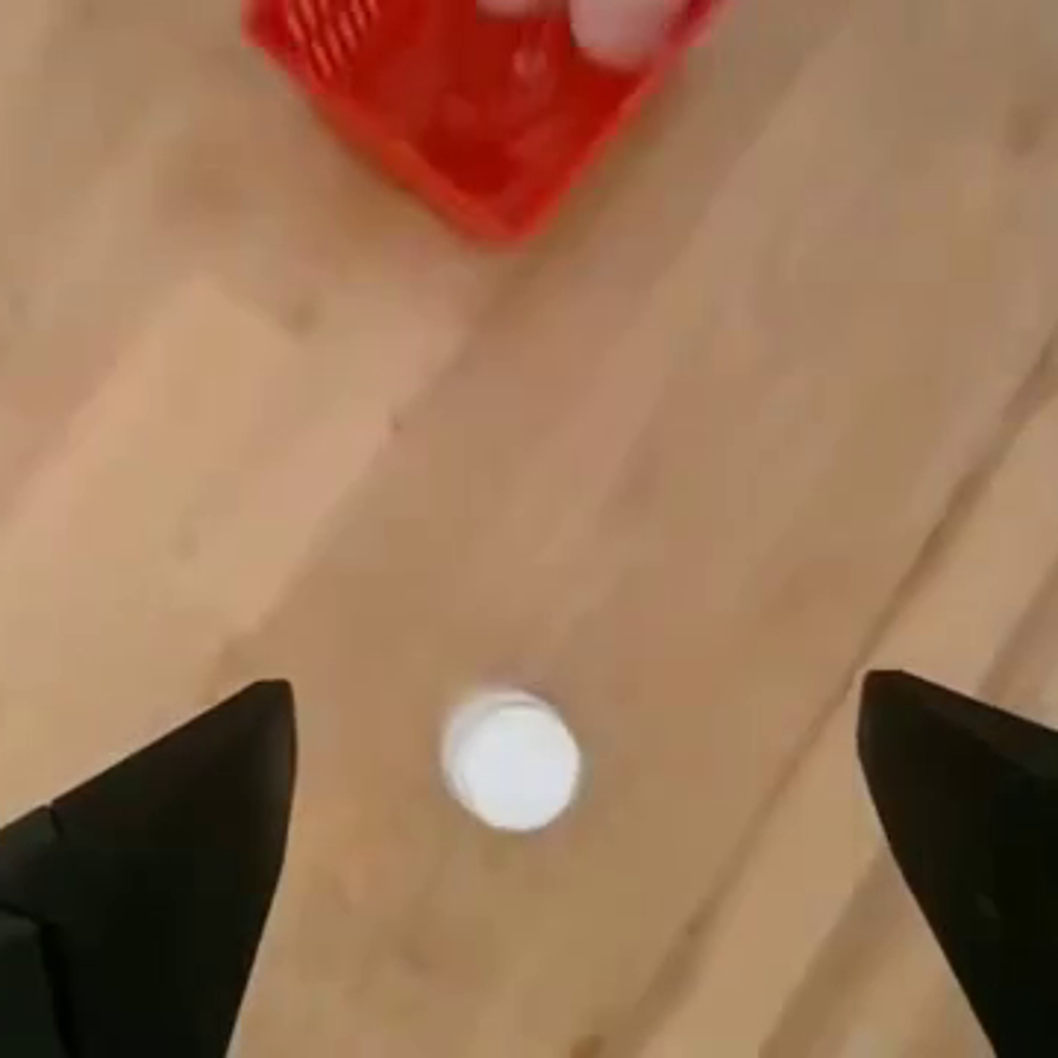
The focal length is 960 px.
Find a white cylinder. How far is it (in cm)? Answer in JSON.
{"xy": [512, 750], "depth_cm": 27.4}
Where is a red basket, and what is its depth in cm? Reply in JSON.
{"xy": [459, 89], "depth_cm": 35.5}
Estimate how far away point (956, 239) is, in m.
0.373
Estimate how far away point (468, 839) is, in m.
0.338
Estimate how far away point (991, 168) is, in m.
0.376
